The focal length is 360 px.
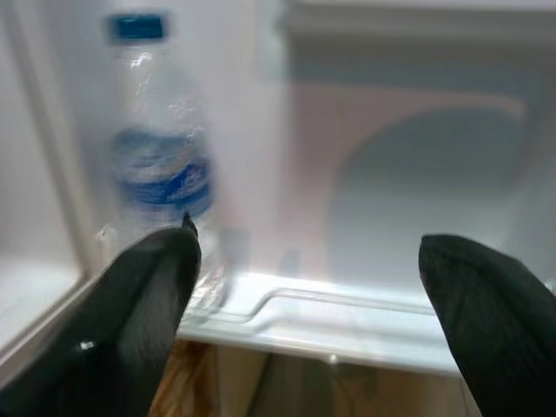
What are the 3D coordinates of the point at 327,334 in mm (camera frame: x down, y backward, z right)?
(100, -280, 36)

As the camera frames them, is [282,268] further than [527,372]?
Yes

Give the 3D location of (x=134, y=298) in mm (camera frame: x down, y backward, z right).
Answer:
(16, -63, -26)

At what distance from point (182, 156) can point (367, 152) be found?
14.2cm

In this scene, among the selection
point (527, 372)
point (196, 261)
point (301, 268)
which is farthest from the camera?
point (301, 268)

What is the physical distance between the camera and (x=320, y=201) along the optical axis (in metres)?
0.300

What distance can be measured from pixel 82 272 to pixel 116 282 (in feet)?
0.994

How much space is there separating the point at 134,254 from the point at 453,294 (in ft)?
0.240

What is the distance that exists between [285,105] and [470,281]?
0.213m

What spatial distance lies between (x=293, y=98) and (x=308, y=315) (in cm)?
17.3

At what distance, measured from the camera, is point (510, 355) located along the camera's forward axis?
2.55 inches

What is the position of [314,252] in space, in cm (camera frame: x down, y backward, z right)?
(4.1, -32.3, 3.1)

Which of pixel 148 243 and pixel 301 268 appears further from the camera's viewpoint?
pixel 301 268

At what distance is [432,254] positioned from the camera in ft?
0.303

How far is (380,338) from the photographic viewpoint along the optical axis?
0.908 feet

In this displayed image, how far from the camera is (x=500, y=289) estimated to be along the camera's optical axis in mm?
68

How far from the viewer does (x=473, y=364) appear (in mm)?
76

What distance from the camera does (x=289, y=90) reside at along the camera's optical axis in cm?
26.0

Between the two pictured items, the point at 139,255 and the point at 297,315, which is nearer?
the point at 139,255

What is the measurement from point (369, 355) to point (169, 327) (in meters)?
0.227

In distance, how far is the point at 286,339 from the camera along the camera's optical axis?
27.5 cm

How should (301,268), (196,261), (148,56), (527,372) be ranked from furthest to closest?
(301,268) > (148,56) > (196,261) > (527,372)

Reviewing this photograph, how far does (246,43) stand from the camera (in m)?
0.246
